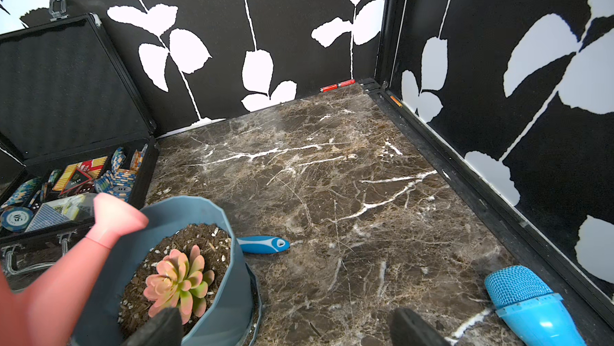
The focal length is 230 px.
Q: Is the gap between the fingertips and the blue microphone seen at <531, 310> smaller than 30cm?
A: Yes
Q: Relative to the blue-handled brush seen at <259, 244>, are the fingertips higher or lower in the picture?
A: In the picture, the fingertips appear lower than the blue-handled brush seen at <259, 244>.
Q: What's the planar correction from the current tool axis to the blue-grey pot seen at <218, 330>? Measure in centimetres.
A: It's 5.2cm left and 9.1cm down.
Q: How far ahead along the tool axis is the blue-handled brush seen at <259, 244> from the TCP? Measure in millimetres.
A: Looks like 187mm.
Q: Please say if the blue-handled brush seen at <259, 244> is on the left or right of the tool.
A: My answer: left.
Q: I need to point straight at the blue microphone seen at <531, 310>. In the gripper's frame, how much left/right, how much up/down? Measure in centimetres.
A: The gripper should go 21.4cm right and 9.0cm down.
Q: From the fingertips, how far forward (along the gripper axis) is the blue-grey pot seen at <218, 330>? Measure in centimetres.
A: About 5.4cm, forward only.
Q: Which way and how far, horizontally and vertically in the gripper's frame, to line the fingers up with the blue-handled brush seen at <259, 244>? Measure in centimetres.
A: Move the gripper 3.4cm left and 12.1cm down.
